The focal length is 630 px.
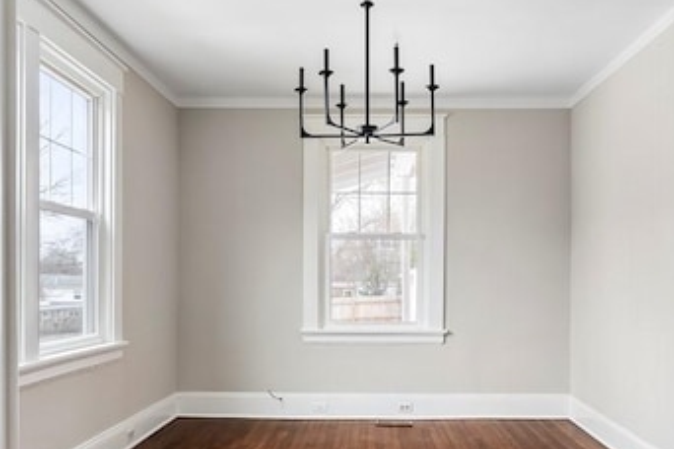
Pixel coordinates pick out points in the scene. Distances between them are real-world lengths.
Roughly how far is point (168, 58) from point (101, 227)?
1251 mm

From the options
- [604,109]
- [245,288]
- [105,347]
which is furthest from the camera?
[245,288]

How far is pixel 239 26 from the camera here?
3819mm

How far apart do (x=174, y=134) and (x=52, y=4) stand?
6.54 ft

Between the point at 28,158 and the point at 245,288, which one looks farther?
the point at 245,288

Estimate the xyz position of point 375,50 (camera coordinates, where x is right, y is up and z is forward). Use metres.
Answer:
(0.25, 1.09, 4.12)

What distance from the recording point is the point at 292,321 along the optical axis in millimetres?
5177

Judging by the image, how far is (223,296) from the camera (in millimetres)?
5235

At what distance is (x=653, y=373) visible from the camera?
3.54m

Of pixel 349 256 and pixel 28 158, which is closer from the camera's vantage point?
pixel 28 158

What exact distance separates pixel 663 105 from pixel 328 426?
3.17 m

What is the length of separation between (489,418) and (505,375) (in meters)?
0.38

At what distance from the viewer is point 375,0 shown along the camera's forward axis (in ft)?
11.1

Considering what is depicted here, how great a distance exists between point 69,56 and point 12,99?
86.3 inches

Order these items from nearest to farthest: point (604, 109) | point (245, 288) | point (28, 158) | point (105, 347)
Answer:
point (28, 158), point (105, 347), point (604, 109), point (245, 288)

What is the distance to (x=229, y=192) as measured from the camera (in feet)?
17.4

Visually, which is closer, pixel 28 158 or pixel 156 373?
pixel 28 158

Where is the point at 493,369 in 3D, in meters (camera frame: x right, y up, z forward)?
(1.29, -1.19, 5.04)

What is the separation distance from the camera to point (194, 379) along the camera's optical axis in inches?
203

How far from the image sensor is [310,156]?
17.2ft

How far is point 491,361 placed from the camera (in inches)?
199

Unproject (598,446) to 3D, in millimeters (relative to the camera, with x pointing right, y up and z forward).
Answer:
(1795, -1524, 4136)

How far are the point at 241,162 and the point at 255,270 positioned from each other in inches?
35.4
